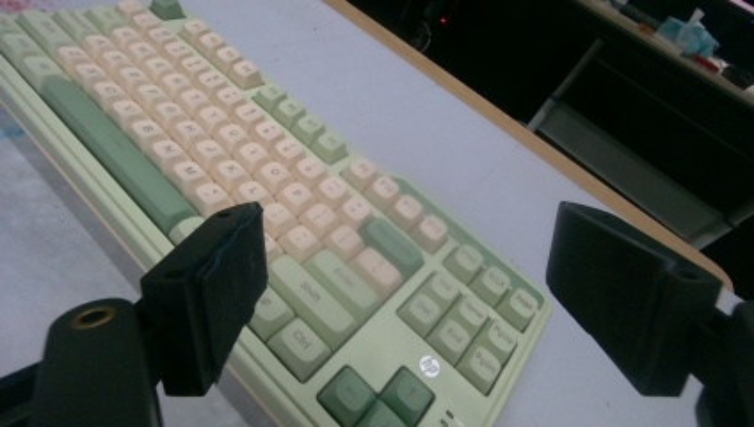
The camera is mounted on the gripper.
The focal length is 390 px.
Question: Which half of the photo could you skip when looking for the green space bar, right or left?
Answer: Right.

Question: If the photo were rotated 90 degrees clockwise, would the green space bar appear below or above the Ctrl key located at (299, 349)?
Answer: Above.

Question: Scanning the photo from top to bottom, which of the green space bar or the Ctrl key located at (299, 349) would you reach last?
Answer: The Ctrl key.

